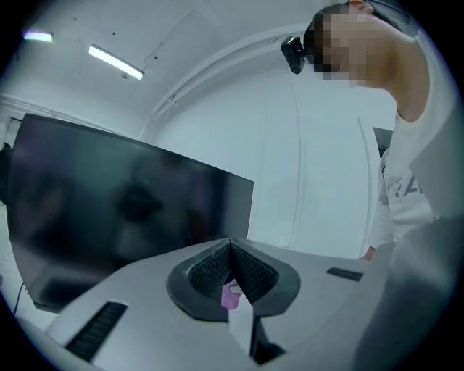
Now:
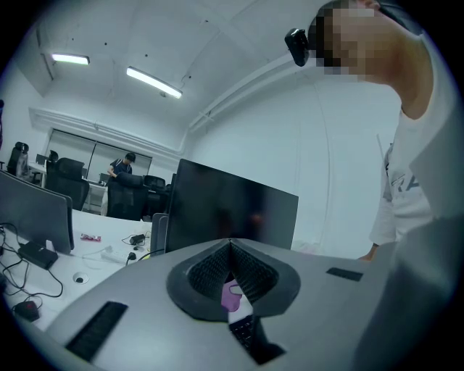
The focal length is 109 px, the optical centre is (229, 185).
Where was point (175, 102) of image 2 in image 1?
[137, 84]
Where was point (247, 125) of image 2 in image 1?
[210, 108]
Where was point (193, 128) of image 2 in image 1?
[155, 114]
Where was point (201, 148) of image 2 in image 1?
[163, 136]
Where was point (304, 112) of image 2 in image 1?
[273, 92]
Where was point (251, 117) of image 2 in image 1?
[216, 99]
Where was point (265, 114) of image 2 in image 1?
[230, 96]
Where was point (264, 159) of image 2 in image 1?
[224, 143]
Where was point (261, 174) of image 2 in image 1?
[220, 161]
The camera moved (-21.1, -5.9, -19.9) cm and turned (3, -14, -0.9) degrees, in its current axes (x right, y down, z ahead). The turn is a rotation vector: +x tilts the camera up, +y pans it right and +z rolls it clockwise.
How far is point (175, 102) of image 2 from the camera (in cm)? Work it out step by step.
In image 1: (137, 84)
Lens distortion: too large to triangulate
Depth ≈ 239.3 cm
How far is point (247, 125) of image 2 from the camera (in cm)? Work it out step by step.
In image 1: (210, 108)
Lens distortion: too large to triangulate
Depth ≈ 174.6 cm
